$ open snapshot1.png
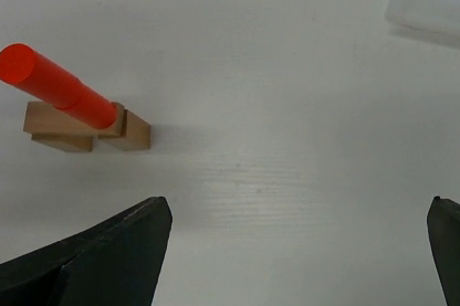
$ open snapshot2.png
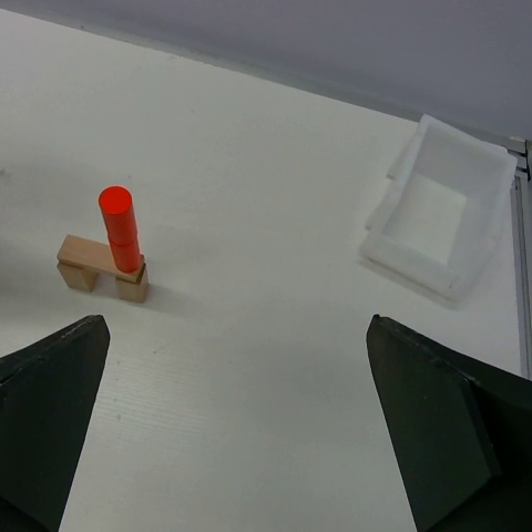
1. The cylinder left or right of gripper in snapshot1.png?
Left
